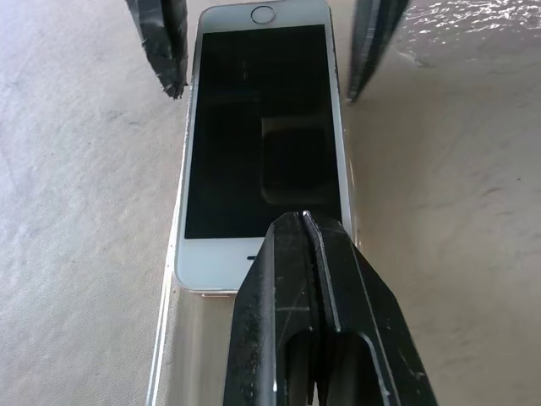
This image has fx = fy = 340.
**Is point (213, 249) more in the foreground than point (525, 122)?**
Yes

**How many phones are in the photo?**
There is one phone.

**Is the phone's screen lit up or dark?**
The phone's screen is dark.

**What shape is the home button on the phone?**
round

